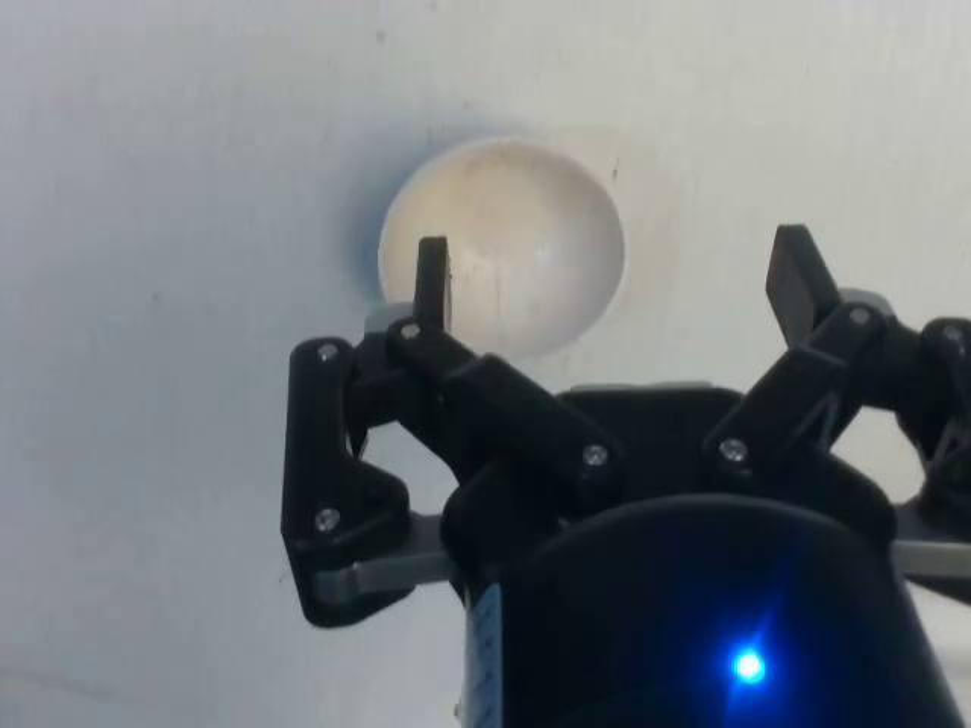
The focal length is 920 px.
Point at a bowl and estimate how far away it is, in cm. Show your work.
Location: (509, 244)
Endpoints: (402, 187), (609, 302)
Size in pixels = √((609 − 402)² + (302 − 187)²) = 237 px
Actual size ≈ 11.7 cm
Distance from the camera = focal length × actual size / size in pixels = 920 × 11.7 / 237 = 45.4 cm
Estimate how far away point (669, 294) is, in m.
0.514
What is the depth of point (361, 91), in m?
0.444
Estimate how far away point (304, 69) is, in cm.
43.7
